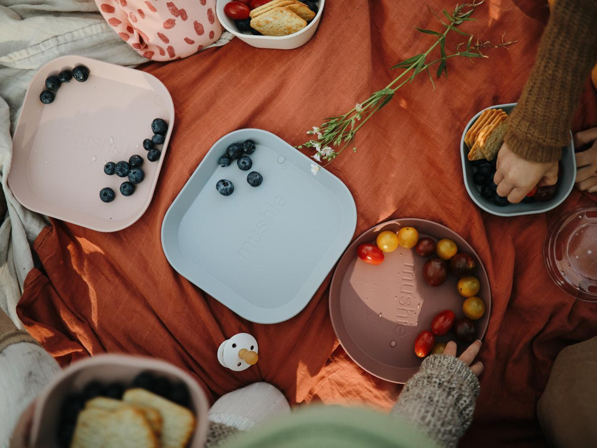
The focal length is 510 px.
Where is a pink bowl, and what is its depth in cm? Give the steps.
Position in the image: (104, 376)
Endpoints: (36, 400), (198, 385)
Apparent span = sqrt((198 - 36)^2 + (400 - 385)^2) = 163 px
True span: about 11.2 cm
Distance from the camera = focal length * true span / apparent span = 510 * 11.2 / 163 = 35.0 cm
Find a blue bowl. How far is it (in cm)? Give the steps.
Position in the image: (521, 206)
Endpoints: (462, 166), (571, 189)
Apparent span = sqrt((571 - 462)^2 + (189 - 166)^2) = 111 px
True span: about 14.0 cm
Distance from the camera = focal length * true span / apparent span = 510 * 14.0 / 111 = 64.3 cm
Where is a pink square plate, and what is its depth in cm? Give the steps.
Position in the image: (87, 143)
Endpoints: (49, 214), (128, 68)
Apparent span = sqrt((128 - 49)^2 + (214 - 68)^2) = 166 px
True span: about 22.7 cm
Distance from the camera = focal length * true span / apparent span = 510 * 22.7 / 166 = 69.7 cm
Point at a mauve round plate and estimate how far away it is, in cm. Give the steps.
Position in the image: (395, 301)
Endpoints: (348, 354), (457, 234)
Apparent span = sqrt((457 - 348)^2 + (354 - 234)^2) = 162 px
True span: about 20.9 cm
Distance from the camera = focal length * true span / apparent span = 510 * 20.9 / 162 = 65.8 cm
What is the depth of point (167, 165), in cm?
68.7
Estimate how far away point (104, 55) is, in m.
0.716
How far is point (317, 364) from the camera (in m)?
0.671
